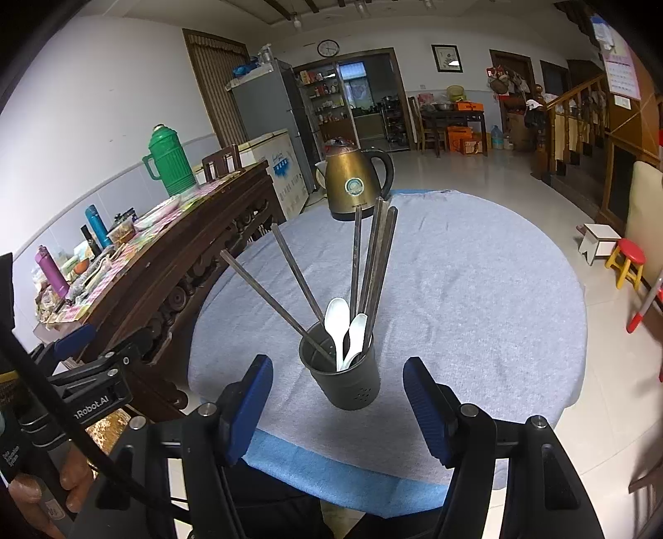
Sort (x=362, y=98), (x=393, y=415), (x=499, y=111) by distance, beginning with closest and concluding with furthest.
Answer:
(x=393, y=415) < (x=499, y=111) < (x=362, y=98)

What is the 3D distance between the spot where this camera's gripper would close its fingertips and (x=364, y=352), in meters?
0.131

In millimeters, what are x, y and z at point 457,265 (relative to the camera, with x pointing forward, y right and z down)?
(465, 243, -55)

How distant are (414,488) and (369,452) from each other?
0.071 meters

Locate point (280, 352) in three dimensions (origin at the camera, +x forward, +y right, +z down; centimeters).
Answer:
(41.2, -9.2, 10.0)

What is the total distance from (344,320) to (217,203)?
61.0 centimetres

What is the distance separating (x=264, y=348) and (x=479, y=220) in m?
0.594

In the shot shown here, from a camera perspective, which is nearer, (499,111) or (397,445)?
(397,445)

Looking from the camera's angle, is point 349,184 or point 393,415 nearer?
point 393,415

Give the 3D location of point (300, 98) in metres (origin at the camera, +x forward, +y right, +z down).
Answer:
(2.594, -0.458, -2.538)

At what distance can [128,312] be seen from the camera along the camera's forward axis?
1.259 feet

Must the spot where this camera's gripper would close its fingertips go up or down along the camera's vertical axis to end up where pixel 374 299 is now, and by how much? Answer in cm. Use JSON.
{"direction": "up", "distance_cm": 3.1}

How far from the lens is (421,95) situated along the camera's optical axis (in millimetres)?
3189

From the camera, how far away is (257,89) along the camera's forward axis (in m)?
2.121

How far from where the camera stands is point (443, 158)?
3.210 m

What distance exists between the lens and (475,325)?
0.353m

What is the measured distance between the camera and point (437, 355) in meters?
0.335

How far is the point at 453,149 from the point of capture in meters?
3.395

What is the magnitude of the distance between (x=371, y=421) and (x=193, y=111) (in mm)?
2695

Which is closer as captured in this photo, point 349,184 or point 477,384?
point 477,384

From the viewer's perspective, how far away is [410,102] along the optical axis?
3.355m

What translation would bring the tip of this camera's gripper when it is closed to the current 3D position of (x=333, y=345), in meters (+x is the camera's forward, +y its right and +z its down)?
(0.181, -0.004, 0.028)

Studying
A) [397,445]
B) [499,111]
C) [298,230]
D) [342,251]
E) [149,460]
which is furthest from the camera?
[499,111]

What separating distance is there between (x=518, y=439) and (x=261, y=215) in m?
1.013

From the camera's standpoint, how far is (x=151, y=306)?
0.440 m

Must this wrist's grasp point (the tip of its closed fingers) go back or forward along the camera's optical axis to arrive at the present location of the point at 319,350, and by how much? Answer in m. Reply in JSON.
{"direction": "forward", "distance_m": 0.161}

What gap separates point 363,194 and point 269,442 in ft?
2.073
